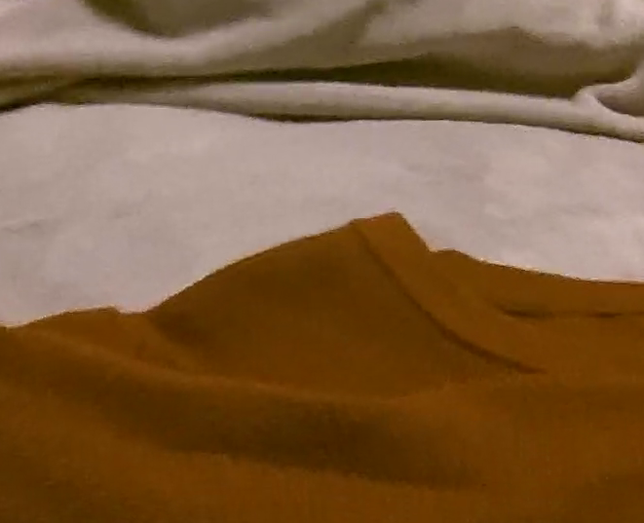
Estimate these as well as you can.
Query: Less than 16 cm between the lens and the point at <421, 338>? True or false?
Result: False.
Query: is the point at <125, 264> closer than 54 cm to the camera
True or false?
Result: True.
Query: i need the depth for the point at <213, 132>
Answer in cm.
Result: 40.3 cm.
Query: please estimate depth for the point at <261, 348>
Answer in cm.
Result: 23.4 cm.
Query: depth from camera for the point at <506, 127>
Answer in cm.
Result: 43.4 cm.
Query: Distance of the point at <557, 483> from the lens in cm?
Result: 16.7 cm.
